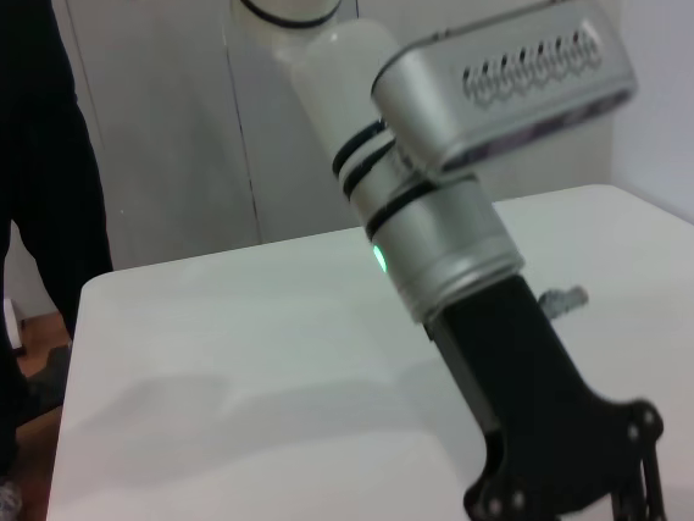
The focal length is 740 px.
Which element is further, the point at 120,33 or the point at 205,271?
the point at 120,33

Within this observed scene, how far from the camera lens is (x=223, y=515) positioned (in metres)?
0.426

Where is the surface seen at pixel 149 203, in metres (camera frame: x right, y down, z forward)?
(-0.526, -0.153, 1.990)

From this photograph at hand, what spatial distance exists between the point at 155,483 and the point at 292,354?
15.4 cm

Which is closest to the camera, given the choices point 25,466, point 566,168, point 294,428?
point 294,428

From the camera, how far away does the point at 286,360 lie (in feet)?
1.866

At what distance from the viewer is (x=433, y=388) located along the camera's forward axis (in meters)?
0.518

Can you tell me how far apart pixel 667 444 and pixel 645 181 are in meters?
0.421

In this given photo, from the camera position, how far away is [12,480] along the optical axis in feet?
5.129

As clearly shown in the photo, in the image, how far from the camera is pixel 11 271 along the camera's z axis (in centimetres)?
208.2

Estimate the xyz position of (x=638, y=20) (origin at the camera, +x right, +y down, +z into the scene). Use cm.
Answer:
(30.3, -25.0, 76.7)

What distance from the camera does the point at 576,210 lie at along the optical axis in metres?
0.781

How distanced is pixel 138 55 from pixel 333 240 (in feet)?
4.140

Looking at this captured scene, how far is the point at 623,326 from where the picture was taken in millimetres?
571

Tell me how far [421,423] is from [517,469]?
0.660 ft

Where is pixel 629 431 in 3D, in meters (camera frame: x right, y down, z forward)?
(0.114, 0.069, 0.296)

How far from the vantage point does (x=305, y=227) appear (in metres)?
2.157

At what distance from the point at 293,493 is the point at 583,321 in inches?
10.96

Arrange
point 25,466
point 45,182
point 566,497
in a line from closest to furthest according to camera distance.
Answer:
point 566,497, point 45,182, point 25,466

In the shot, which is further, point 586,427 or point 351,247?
point 351,247

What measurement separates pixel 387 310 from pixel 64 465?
0.895 feet

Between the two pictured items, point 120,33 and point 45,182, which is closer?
point 45,182

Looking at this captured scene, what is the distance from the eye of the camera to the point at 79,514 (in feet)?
1.435
